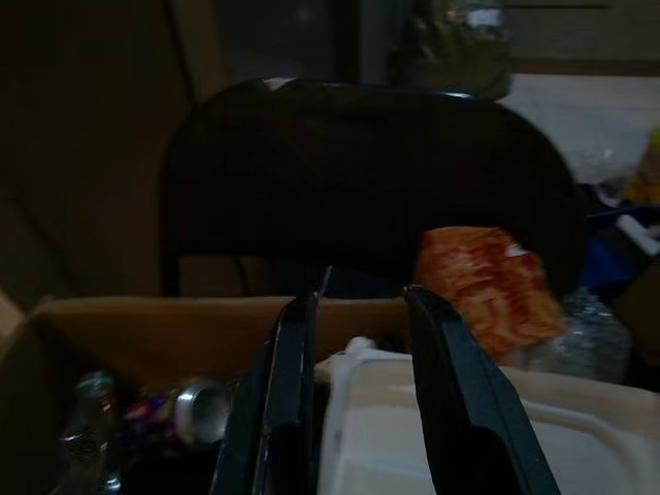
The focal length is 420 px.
Query: Find the depth of the point at x=513, y=120. Use a full sentence.
Result: The point at x=513, y=120 appears at a camera distance of 33.2 cm.
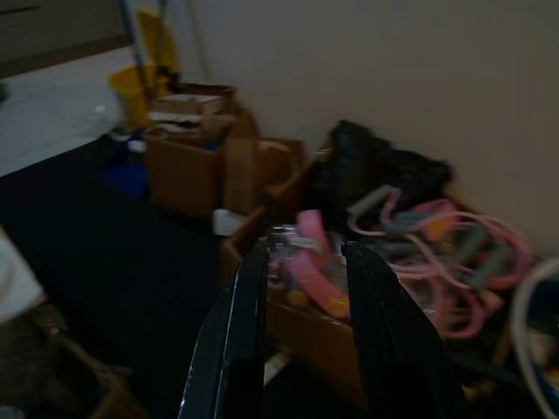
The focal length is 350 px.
Query: Find the depth of the point at x=236, y=236. Use a full sentence.
Result: The point at x=236, y=236 appears at a camera distance of 71.6 cm.
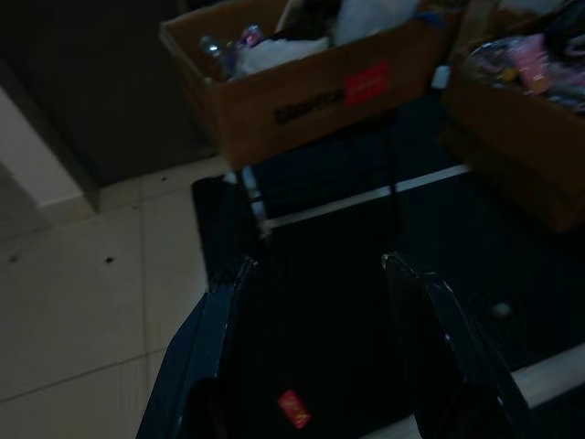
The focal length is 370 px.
Query: Find the depth of the point at x=389, y=30. Use a full sentence.
Result: The point at x=389, y=30 appears at a camera distance of 63.7 cm.
